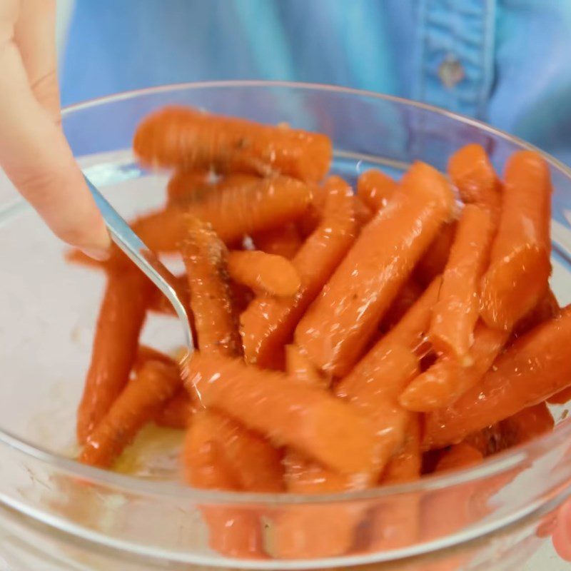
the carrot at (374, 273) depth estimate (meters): 0.342
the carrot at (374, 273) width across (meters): 0.020
